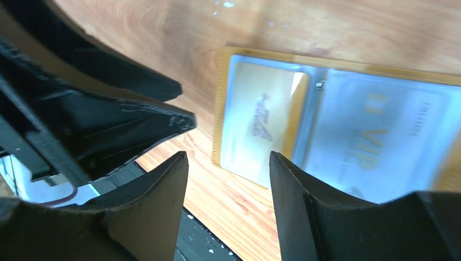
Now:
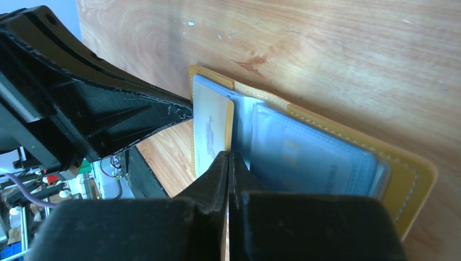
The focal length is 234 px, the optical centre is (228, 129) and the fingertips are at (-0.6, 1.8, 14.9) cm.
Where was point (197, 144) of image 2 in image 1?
[230, 128]
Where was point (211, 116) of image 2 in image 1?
[266, 93]
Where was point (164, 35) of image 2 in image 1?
[180, 11]
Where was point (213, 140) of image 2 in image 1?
[268, 118]
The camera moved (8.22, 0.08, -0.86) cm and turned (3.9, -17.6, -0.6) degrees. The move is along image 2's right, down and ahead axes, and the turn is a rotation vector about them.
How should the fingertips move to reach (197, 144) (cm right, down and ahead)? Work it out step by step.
In image 1: (230, 128)
Lens distortion: small
Corrected for the turn = (230, 128) rotated by (-3.9, 17.6, 0.6) degrees = (304, 145)
Parallax in x = 304 - 197 = 107 px
Pixels from centre = 304 - 228 = 76 px
Depth = (focal length * move right - pixels from centre * move ahead) / parallax = (234 * 8.22 - 76 * (-0.86)) / 107 = (1923.48 - (-65.36)) / 107 = 1988.84 / 107 = 18.6 cm
Right of the camera = (x - centre x) * depth / focal length = (197 - 228) * 18.6 / 234 = -2.5 cm
Down from the camera = (y - centre y) * depth / focal length = (144 - 129) * 18.6 / 234 = 1.2 cm
Offset = (right, down, depth) - fingertips = (-2.5, 1.2, 18.6) - (-0.6, 1.8, 14.9) = (-1.9, -0.6, 3.7) cm
Would closing now pinch that exact spot? no
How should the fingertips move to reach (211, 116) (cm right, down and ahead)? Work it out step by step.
In image 1: (266, 93)
Lens distortion: small
Corrected for the turn = (266, 93) rotated by (-3.9, 17.6, 0.6) degrees = (346, 107)
Parallax in x = 346 - 211 = 135 px
Pixels from centre = 346 - 228 = 118 px
Depth = (focal length * move right - pixels from centre * move ahead) / parallax = (234 * 8.22 - 118 * (-0.86)) / 135 = (1923.48 - (-101.48)) / 135 = 2024.96 / 135 = 15.0 cm
Right of the camera = (x - centre x) * depth / focal length = (211 - 228) * 15.0 / 234 = -1.1 cm
Down from the camera = (y - centre y) * depth / focal length = (116 - 129) * 15.0 / 234 = -0.8 cm
Offset = (right, down, depth) - fingertips = (-1.1, -0.8, 15.0) - (-0.6, 1.8, 14.9) = (-0.5, -2.6, 0.1) cm
Would closing now pinch that exact spot? no
